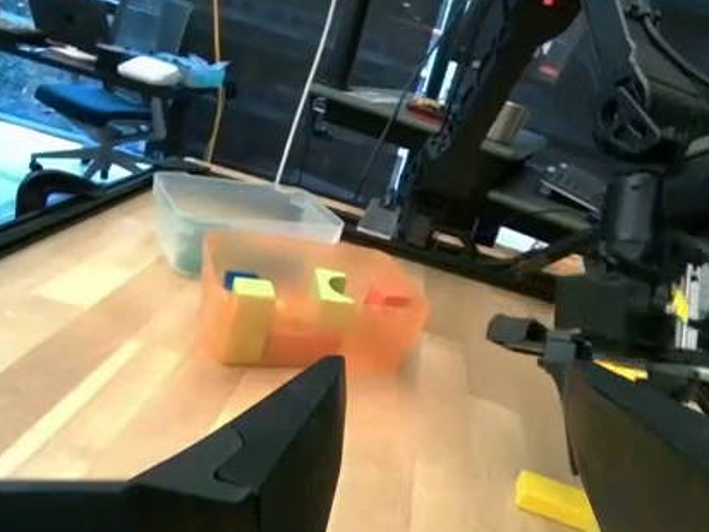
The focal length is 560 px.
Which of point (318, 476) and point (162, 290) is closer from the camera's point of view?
point (318, 476)

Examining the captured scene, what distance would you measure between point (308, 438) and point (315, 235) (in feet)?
1.733

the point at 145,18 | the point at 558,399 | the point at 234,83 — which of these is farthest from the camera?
the point at 145,18

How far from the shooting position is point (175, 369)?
0.425 m

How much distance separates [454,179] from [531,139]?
0.673 metres

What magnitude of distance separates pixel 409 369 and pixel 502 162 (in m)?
0.689

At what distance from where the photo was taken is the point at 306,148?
1291 millimetres

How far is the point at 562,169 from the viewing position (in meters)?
1.317

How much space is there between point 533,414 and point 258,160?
3.187 meters

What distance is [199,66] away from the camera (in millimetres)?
2238

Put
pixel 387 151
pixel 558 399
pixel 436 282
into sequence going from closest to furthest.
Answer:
pixel 558 399 → pixel 436 282 → pixel 387 151

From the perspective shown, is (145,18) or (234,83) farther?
(145,18)

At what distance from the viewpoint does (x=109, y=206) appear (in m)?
0.677

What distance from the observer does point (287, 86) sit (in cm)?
330.2

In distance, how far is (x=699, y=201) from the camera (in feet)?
1.043

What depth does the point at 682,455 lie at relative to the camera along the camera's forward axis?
0.065 m

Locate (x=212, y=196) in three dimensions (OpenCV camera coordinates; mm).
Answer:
(-166, -81, 667)

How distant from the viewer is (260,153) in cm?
346.4

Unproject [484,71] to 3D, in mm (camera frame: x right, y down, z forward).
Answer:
(151, -224, 639)

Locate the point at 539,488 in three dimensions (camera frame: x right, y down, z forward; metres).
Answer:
(0.130, 0.156, 0.375)

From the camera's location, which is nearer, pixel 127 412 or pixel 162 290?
pixel 127 412

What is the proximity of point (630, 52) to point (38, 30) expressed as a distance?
2382 millimetres

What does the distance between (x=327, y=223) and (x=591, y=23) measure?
1.115 feet
